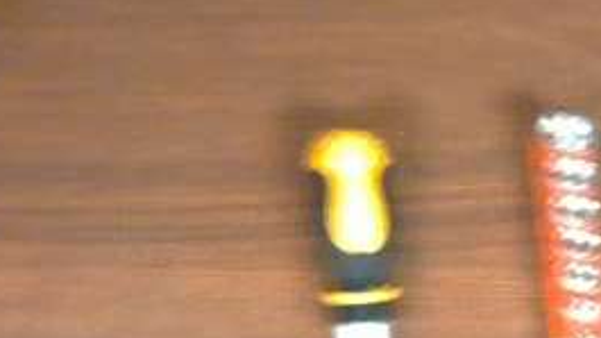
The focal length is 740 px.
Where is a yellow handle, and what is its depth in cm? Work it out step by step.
Pixel: (350, 157)
Opposite edges: (349, 132), (349, 252)
Apparent span = 252 - 132 = 120 px
Physical span ≈ 4.6 cm
Depth = focal length * physical span / apparent span = 740 * 4.6 / 120 = 28.4 cm
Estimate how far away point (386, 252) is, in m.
0.308
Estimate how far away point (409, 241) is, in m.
0.308
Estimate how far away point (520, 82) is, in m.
0.307
